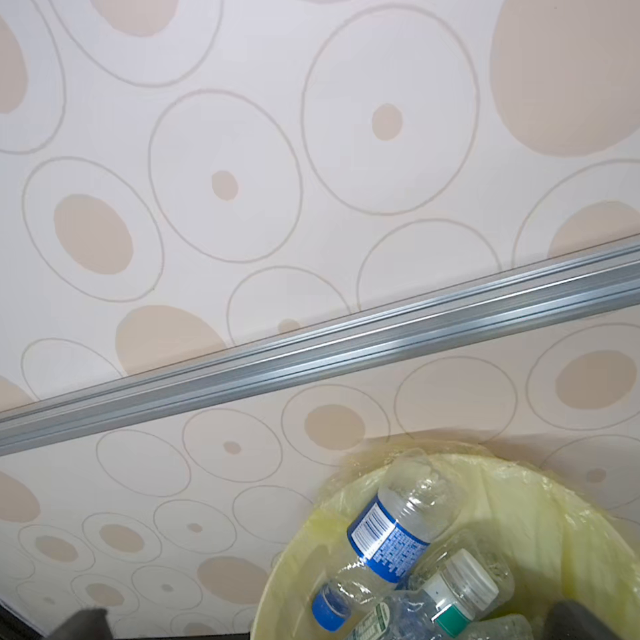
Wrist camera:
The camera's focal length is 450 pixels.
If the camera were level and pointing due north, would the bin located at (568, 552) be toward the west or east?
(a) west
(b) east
b
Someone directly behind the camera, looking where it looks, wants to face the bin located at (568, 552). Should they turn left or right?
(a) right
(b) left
a
